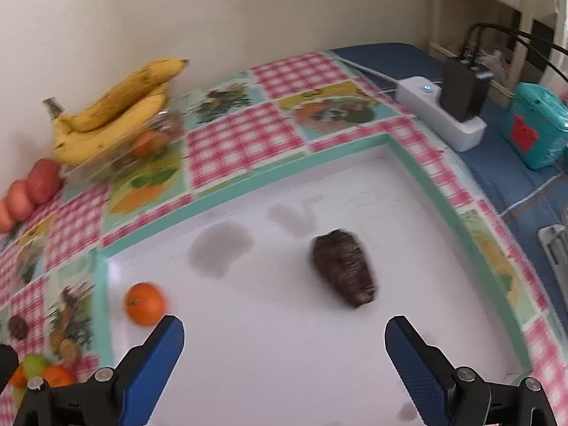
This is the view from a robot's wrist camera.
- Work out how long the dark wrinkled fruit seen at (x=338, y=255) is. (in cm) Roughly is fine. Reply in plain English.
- The object referred to as the dark wrinkled fruit seen at (x=338, y=255) is roughly 5 centimeters long.
